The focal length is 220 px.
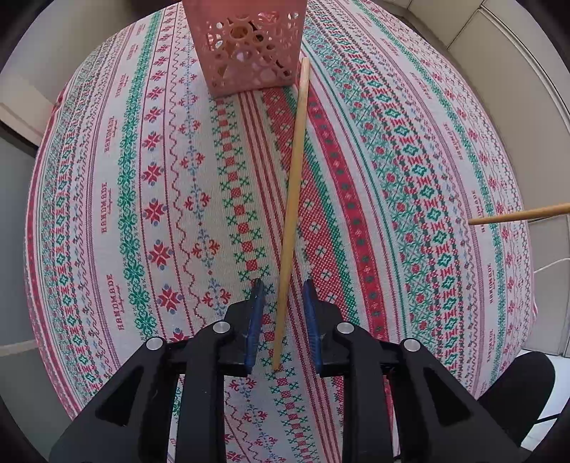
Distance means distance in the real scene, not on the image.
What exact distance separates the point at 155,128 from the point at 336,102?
5.65 inches

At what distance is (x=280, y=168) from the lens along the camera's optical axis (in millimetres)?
137

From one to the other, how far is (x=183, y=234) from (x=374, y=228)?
122 millimetres

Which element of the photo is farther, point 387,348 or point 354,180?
point 354,180

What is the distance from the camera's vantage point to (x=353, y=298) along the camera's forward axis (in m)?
0.128

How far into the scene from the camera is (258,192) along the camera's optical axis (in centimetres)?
13.3

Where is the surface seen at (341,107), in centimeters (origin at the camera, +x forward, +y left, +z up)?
(14.8, -4.4, 9.8)

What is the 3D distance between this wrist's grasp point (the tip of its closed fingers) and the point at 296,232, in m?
0.036

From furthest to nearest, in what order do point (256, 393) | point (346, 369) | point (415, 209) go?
point (415, 209) → point (256, 393) → point (346, 369)

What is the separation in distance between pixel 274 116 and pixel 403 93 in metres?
0.132

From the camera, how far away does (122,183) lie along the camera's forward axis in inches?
5.04

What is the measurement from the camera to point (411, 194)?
0.140 meters

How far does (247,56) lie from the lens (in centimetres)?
11.1

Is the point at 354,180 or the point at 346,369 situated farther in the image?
the point at 354,180

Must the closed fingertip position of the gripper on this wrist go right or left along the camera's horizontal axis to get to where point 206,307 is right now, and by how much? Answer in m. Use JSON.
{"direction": "left", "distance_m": 0.047}

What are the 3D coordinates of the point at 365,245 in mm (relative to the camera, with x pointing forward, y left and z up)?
(133, -51, -8)

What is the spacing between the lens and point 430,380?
0.162ft

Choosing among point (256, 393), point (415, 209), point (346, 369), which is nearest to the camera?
point (346, 369)

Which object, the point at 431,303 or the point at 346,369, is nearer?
the point at 346,369

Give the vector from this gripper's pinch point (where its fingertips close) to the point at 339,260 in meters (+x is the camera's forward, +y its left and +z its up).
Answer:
(0.000, -0.033, 0.018)

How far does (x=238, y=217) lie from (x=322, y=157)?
0.068 m

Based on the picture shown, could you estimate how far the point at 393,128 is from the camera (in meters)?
0.148

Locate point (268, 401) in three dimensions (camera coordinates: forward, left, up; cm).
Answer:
(11.4, 1.1, -11.1)

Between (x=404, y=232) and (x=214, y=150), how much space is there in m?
0.142

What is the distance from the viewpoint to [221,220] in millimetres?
130

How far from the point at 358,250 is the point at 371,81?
0.511 feet

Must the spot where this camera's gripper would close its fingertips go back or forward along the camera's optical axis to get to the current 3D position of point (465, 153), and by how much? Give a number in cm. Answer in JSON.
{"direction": "forward", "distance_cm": 2.3}
